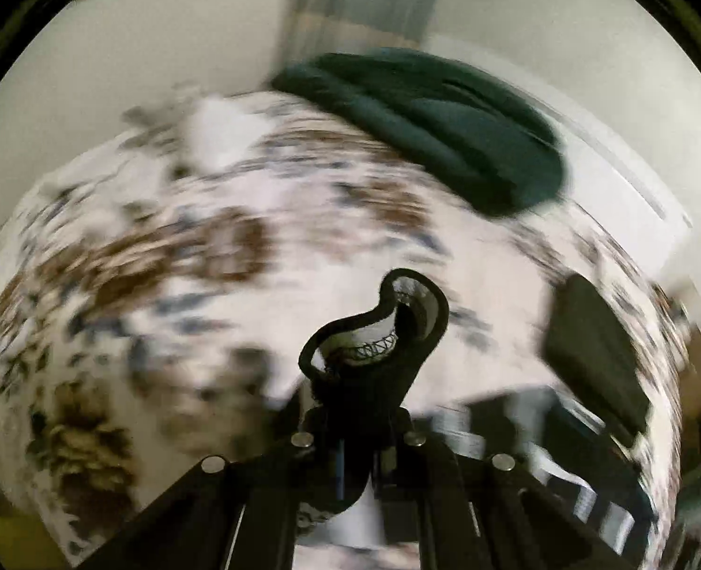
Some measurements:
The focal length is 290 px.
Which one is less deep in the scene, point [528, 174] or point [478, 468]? Point [478, 468] is nearer.
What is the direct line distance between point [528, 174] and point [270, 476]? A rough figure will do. Looks like 68 centimeters.
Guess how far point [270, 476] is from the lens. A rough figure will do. Point [270, 476] sits about 6 centimeters away.
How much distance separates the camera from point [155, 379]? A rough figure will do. Close to 22 centimeters.
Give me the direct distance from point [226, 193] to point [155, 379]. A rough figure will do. ~28 centimeters
